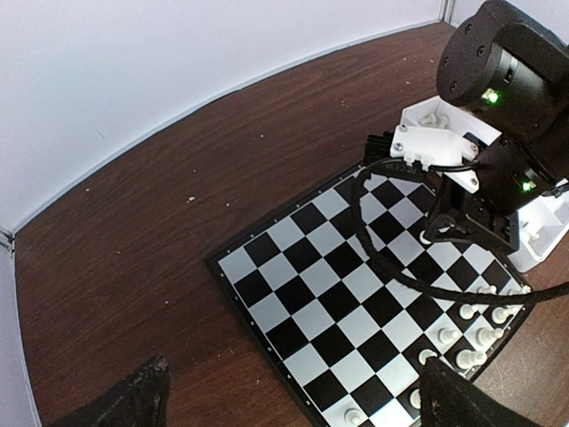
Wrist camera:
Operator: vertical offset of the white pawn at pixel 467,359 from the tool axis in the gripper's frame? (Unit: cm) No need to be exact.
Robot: down: 14
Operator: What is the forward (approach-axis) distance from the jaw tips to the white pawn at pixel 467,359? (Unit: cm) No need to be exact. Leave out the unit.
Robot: 10
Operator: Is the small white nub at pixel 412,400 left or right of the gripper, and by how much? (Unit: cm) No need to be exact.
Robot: right: 11
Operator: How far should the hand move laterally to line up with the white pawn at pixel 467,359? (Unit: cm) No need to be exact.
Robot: right: 17
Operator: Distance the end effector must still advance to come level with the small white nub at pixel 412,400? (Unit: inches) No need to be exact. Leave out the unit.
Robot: 3
